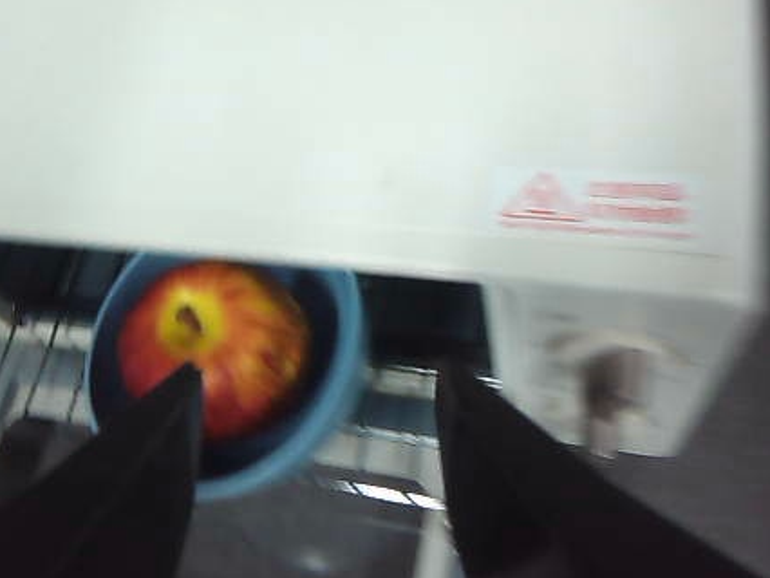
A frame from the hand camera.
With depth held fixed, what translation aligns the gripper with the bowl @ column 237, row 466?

left by 1.0 inches and down by 4.2 inches

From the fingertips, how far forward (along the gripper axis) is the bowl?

4.4 inches

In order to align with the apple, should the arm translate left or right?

left

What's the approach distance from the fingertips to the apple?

4.9 inches

